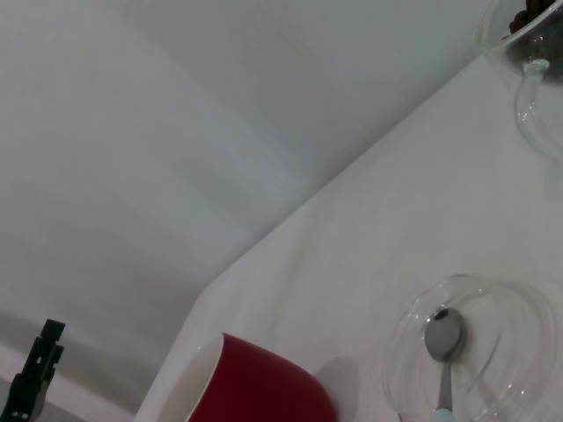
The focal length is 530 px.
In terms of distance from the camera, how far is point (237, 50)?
1.897 ft

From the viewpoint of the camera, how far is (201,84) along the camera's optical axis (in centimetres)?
62.8

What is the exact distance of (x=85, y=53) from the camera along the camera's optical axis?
0.649 metres

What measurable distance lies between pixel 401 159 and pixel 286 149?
20.7 cm

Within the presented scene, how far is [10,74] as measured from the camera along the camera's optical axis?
2.358 ft

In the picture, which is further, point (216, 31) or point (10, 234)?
point (10, 234)

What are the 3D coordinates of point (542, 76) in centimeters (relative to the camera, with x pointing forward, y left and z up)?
(24.0, -11.4, 6.1)

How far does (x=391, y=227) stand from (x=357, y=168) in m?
0.176

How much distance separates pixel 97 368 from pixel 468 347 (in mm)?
1346

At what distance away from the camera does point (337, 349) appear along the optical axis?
0.372 m

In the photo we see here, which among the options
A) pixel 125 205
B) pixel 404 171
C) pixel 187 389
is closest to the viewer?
pixel 187 389

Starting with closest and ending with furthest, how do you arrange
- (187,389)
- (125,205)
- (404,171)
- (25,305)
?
1. (187,389)
2. (404,171)
3. (125,205)
4. (25,305)

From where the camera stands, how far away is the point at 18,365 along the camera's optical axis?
4.930ft

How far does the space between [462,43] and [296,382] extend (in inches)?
13.76

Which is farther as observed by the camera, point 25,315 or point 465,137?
point 25,315

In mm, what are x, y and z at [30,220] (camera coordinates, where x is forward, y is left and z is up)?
(983, 470, -15)

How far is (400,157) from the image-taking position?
1.600 ft

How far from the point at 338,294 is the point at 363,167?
18.3cm

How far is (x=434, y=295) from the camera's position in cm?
30.7

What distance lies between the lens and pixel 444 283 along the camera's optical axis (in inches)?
12.03

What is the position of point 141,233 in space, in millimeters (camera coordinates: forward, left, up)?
(900, 247, -36)

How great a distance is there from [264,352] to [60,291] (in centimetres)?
96.8

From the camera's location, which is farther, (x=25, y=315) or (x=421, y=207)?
(x=25, y=315)
